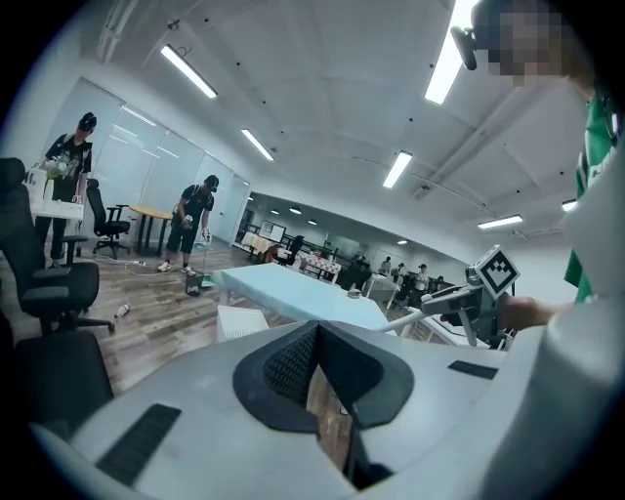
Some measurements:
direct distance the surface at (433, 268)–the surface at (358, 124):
5.0 m
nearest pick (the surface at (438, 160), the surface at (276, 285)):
the surface at (276, 285)
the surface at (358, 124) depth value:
2.4 m
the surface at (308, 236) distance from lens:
5.4 m
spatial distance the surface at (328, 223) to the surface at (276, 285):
4.5 m
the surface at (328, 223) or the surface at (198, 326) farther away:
the surface at (328, 223)
